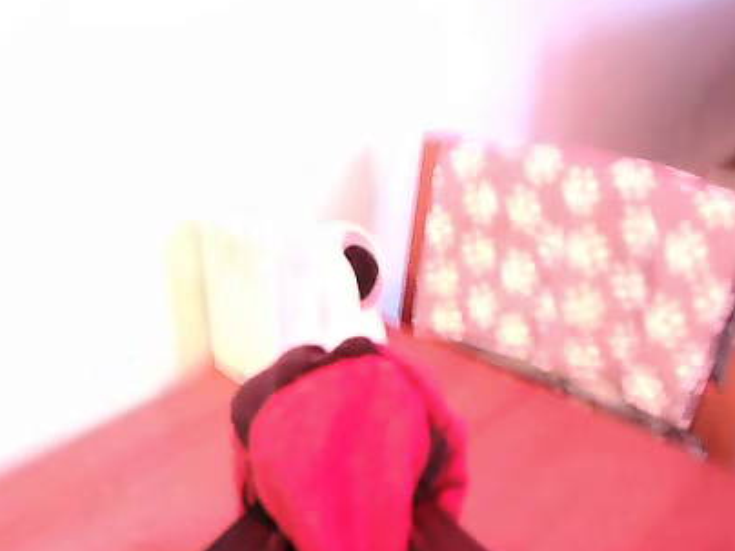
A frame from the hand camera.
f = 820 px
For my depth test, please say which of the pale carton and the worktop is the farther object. pale carton
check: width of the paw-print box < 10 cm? No.
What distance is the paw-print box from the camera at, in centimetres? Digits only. 63.3
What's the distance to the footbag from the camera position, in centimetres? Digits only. 10.1
